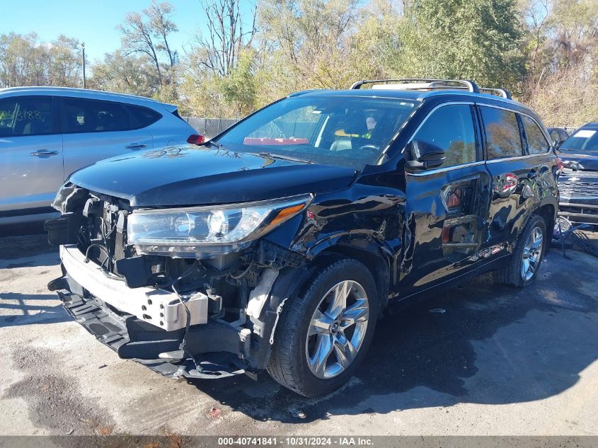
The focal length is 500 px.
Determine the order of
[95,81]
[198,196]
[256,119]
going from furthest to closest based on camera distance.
[95,81] > [256,119] > [198,196]

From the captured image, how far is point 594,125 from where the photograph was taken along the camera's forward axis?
10.3 m

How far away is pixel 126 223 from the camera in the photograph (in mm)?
2824

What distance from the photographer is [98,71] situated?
166 feet

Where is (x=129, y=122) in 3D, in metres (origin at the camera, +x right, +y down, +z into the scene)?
(-2.27, -1.36, 6.66)

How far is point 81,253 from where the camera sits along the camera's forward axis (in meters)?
3.34

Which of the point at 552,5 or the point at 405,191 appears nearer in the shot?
the point at 405,191

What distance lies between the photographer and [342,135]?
373 centimetres

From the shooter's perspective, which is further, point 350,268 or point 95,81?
point 95,81

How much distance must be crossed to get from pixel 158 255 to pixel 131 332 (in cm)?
44

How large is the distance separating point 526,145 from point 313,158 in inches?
109

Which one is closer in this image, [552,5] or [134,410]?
[134,410]

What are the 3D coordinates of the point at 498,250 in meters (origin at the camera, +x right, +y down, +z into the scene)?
(1.90, 0.25, 4.75)

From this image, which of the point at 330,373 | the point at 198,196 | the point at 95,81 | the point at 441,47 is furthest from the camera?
the point at 95,81

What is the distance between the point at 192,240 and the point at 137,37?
179 feet

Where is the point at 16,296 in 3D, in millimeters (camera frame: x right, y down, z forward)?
(-2594, 670, 4578)

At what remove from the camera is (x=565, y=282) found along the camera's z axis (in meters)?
5.83

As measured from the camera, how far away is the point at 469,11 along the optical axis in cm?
2222

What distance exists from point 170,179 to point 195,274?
0.57 m

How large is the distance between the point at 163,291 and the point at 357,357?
1406mm

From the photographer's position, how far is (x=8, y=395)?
3053 mm

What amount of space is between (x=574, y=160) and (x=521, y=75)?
20.0 m

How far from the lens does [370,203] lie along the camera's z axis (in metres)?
3.13
